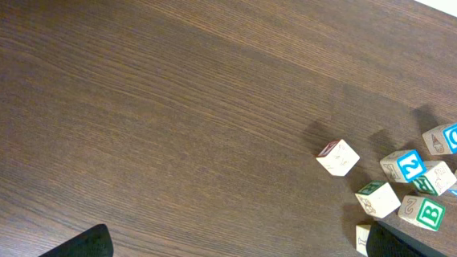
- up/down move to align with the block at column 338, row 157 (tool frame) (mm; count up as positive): -69
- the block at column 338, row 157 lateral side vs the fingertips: right
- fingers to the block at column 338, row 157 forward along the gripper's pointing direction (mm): 187
